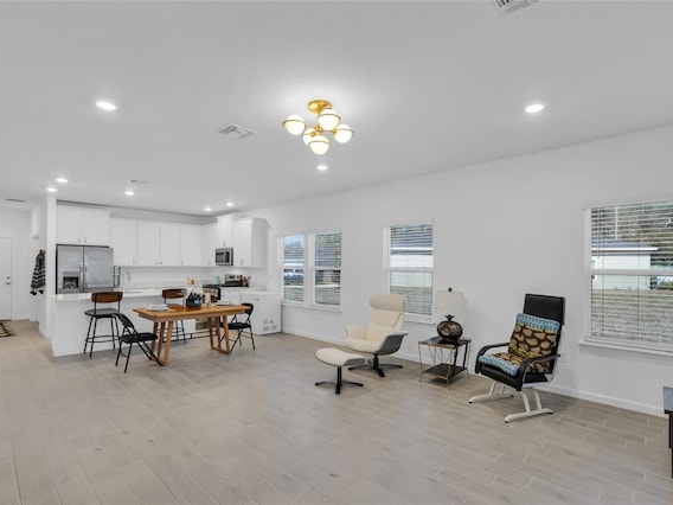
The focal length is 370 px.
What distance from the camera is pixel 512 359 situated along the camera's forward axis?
11.9ft

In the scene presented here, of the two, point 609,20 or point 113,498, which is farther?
point 113,498

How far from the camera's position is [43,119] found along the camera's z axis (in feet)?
11.1

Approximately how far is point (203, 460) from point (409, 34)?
10.3ft

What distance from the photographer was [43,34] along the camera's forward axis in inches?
84.7

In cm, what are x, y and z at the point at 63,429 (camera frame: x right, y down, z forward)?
(-234, 152, 325)

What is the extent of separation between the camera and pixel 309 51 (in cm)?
224

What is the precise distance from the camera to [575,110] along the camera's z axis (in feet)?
9.97

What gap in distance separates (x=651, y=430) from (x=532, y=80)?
10.2 ft

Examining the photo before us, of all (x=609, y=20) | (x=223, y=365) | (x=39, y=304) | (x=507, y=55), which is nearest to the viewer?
(x=609, y=20)

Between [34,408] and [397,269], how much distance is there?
15.0 ft

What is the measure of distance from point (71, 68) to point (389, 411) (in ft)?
12.3

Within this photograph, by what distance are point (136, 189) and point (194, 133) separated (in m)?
3.36

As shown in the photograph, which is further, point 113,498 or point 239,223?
point 239,223

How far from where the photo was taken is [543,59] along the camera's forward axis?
2.30 meters

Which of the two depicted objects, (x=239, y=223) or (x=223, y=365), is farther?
(x=239, y=223)

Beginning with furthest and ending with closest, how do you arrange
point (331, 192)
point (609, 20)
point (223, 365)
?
point (331, 192) → point (223, 365) → point (609, 20)

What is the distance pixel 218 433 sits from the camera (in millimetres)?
3149

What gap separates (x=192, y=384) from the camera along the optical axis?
14.5 feet

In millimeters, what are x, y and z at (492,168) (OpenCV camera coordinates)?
(1984, -1061, 4579)

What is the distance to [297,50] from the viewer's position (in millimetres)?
2231

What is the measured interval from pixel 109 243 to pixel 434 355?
7.09 m

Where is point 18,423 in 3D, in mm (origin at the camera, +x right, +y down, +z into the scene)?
(-2817, 1520, 3381)
